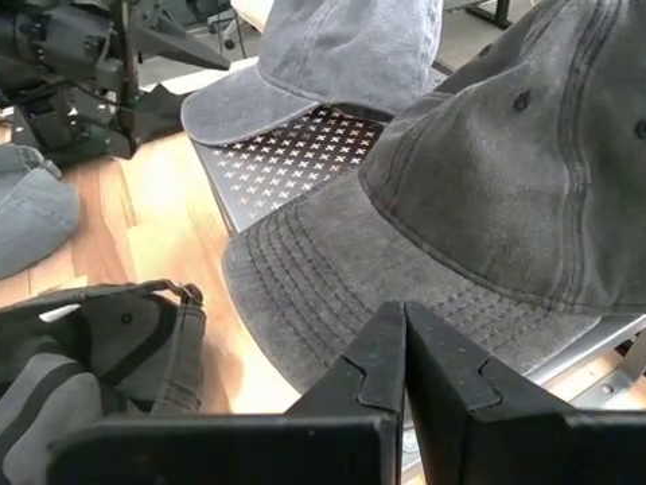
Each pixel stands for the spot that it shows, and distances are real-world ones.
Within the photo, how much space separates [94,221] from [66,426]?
0.271 metres

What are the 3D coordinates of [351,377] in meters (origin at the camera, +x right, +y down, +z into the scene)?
(0.005, 0.021, 0.066)

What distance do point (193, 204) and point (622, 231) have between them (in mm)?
443

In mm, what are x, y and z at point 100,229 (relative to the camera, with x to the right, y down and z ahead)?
(-242, -14, 502)

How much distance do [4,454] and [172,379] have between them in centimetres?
12.3

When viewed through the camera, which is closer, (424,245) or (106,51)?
(424,245)

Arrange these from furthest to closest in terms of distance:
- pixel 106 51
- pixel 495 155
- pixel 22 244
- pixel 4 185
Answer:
pixel 4 185 → pixel 22 244 → pixel 106 51 → pixel 495 155

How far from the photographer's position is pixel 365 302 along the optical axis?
170 millimetres

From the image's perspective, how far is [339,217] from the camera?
0.667 feet

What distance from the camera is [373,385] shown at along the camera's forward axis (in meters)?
0.063

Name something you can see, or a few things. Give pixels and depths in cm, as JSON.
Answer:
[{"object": "dark grey hat", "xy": [534, 175], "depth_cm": 17.1}]

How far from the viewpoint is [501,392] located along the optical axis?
5.9 centimetres

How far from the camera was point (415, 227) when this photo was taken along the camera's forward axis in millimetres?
193

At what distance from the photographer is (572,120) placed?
0.548 feet

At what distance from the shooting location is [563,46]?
6.60 inches

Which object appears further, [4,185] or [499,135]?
[4,185]

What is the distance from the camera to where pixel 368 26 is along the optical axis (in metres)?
0.258

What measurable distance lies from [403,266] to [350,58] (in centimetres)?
14.6
